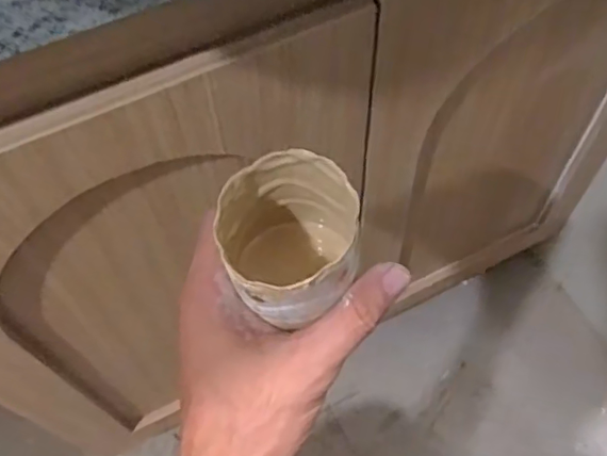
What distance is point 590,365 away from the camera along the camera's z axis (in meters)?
0.87

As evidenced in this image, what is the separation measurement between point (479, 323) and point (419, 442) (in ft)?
0.66

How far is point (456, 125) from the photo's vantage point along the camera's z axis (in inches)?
20.76

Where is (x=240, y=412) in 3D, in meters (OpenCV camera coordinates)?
(-0.027, 0.080, 0.254)

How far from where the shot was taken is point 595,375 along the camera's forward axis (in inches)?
34.05

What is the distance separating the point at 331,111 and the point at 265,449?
23.6cm

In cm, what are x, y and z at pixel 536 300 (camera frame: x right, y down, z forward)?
(35.9, 11.3, 92.0)

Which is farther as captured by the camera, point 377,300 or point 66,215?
point 66,215

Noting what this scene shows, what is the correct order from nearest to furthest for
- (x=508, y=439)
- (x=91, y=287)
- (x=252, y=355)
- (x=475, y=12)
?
(x=252, y=355)
(x=475, y=12)
(x=91, y=287)
(x=508, y=439)

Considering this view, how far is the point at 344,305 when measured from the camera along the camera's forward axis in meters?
0.27

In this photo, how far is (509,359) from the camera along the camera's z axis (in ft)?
2.89

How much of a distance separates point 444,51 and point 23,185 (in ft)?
0.95

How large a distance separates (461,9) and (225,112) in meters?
0.17

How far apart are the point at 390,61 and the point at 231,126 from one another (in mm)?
118

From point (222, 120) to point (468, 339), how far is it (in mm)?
644

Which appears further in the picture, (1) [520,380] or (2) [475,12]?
(1) [520,380]

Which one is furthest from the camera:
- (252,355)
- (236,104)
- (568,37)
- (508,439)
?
(508,439)

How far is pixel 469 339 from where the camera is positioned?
0.89 meters

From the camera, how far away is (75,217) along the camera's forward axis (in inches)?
15.24

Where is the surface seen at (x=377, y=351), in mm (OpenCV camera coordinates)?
(111, 185, 888)

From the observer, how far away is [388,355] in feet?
2.91

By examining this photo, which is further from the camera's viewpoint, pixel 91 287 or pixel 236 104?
pixel 91 287

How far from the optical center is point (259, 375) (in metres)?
0.26
